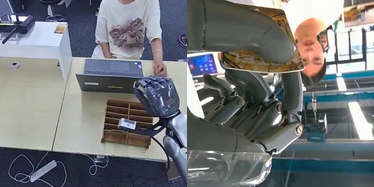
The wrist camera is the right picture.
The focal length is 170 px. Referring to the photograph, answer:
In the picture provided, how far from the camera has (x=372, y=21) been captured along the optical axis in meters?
2.269

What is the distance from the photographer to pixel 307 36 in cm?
79.1

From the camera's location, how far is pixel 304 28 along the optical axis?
81.2cm

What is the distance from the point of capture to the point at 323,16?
820 mm

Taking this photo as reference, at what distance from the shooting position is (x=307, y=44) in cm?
77.6

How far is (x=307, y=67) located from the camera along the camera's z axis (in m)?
0.801

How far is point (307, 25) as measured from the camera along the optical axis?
0.813 metres

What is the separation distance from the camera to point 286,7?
80.7 cm

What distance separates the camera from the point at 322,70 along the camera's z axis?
816 mm
